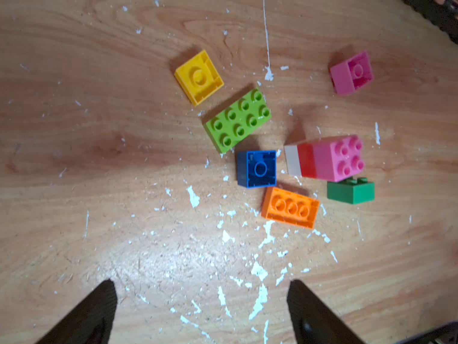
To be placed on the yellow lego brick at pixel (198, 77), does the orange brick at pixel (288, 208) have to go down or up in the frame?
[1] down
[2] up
2
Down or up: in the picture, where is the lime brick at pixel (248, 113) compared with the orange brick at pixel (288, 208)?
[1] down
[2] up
2
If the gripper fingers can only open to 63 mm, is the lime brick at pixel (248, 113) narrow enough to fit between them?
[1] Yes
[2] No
1
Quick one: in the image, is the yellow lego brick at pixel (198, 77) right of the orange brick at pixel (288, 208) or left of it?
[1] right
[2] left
2
